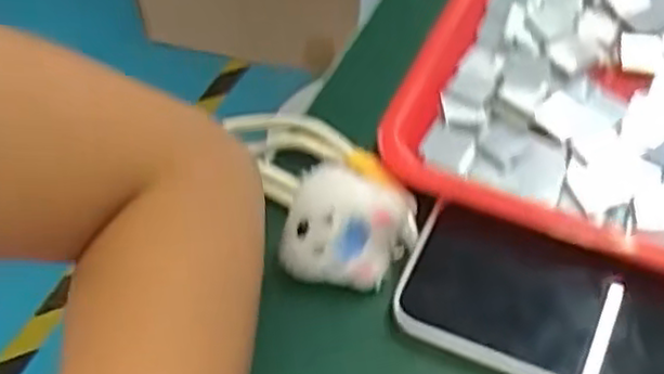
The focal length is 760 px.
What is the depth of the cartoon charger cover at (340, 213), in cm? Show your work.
Edge pixels: (280, 234), (417, 234)
True span ≈ 5.8 cm
Apparent span = 417 - 280 = 137 px
Distance = focal length · true span / apparent span = 760 · 5.8 / 137 = 32.2 cm
